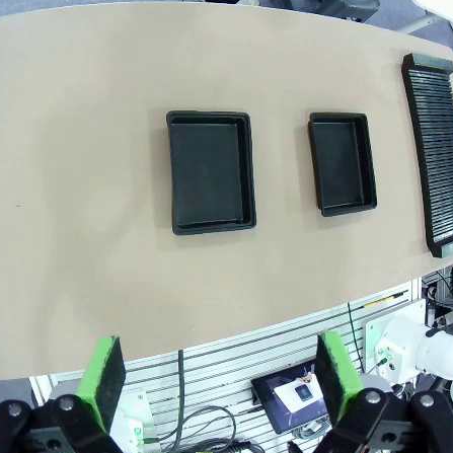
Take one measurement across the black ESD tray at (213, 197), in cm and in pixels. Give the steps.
True span ≈ 19.0 cm
Edges: (209, 113), (214, 231)
Apparent span = √((214 - 209)² + (231 - 113)²) = 118 px
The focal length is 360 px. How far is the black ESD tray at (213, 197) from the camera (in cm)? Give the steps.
Depth = focal length × true span / apparent span = 360 × 19.0 / 118 = 58.0 cm
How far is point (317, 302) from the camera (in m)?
0.68
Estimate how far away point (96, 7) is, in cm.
50.3
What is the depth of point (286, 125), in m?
0.63
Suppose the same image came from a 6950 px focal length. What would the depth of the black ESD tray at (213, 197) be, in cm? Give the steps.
Depth = focal length × true span / apparent span = 6950 × 19.0 / 118 = 1119.1 cm
